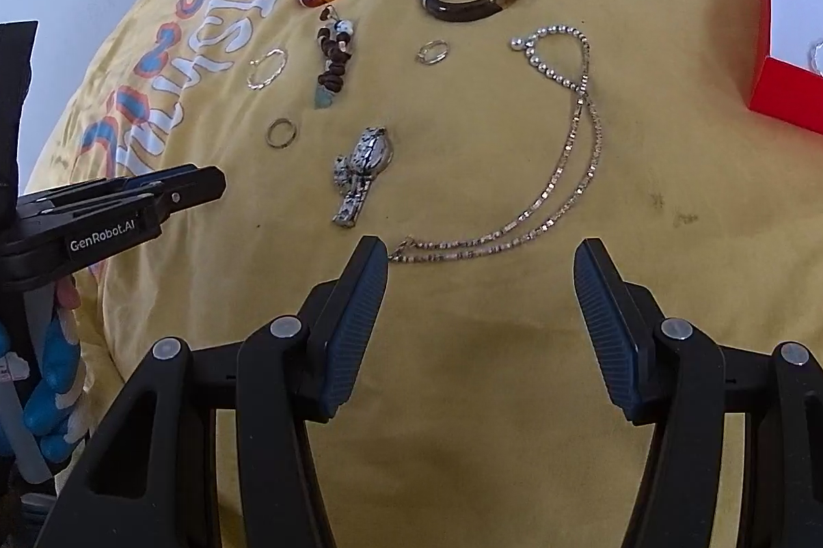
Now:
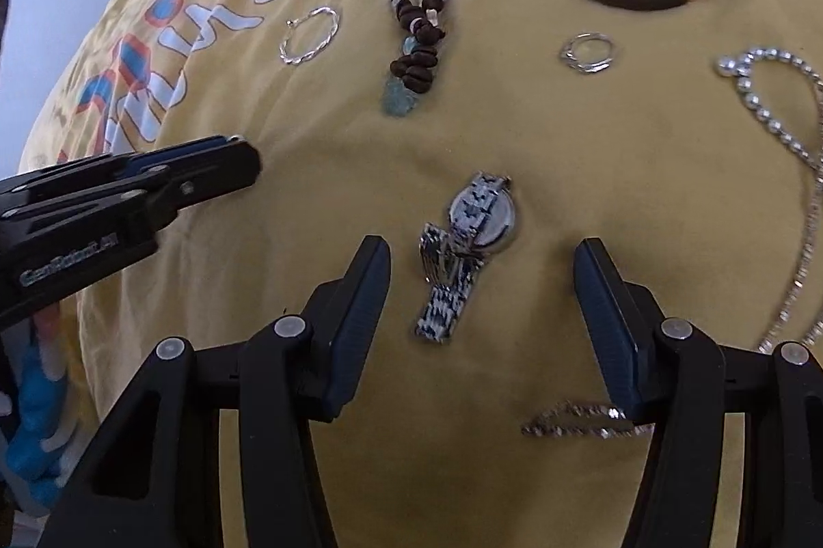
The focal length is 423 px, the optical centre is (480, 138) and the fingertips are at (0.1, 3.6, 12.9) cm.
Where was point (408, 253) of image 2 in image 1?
[329, 181]
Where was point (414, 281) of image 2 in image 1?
[332, 194]
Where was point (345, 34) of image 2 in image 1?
[290, 65]
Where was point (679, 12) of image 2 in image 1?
[495, 16]
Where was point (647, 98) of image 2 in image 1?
[467, 71]
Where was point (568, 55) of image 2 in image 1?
[420, 55]
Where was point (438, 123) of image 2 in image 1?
[345, 107]
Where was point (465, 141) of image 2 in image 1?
[360, 114]
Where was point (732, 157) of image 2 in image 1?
[519, 97]
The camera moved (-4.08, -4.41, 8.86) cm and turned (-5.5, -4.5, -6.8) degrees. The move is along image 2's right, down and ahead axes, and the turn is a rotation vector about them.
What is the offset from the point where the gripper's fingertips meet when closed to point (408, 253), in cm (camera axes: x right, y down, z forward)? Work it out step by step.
Match in image 1: (329, 181)
Lens distortion: small
Corrected for the turn = (329, 181) rotated by (5.5, 4.5, 6.8) degrees = (364, 124)
Parallax in y = 124 - 253 = -129 px
Pixels from centre = 124 - 138 = -14 px
Depth = (focal length * move down - pixels from centre * move ahead) / parallax = (423 * (-4.41) - (-14) * 8.86) / (-129) = (-1865.43 - (-124.04)) / (-129) = -1741.39 / (-129) = 13.5 cm
Right of the camera = (x - centre x) * depth / focal length = (408 - 480) * 13.5 / 423 = -2.3 cm
Down from the camera = (y - centre y) * depth / focal length = (253 - 138) * 13.5 / 423 = 3.7 cm
Offset = (right, down, depth) - fingertips = (-2.3, 3.7, 13.5) - (0.1, 3.6, 12.9) = (-2.4, 0.1, 0.6) cm
Would closing now pinch that exact spot? maybe
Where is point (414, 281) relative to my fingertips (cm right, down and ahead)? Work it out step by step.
Match in image 1: (332, 194)
Lens distortion: small
Corrected for the turn = (332, 194) rotated by (5.5, 4.5, 6.8) degrees = (366, 137)
Parallax in y = 137 - 281 = -144 px
Pixels from centre = 137 - 138 = -1 px
Depth = (focal length * move down - pixels from centre * move ahead) / parallax = (423 * (-4.41) - (-1) * 8.86) / (-144) = (-1865.43 - (-8.86)) / (-144) = -1856.57 / (-144) = 12.9 cm
Right of the camera ~ -2.1 cm
Down from the camera ~ 4.6 cm
Offset = (right, down, depth) - fingertips = (-2.1, 4.6, 12.9) - (0.1, 3.6, 12.9) = (-2.2, 1.0, 0.0) cm
Would closing now pinch that exact spot? maybe
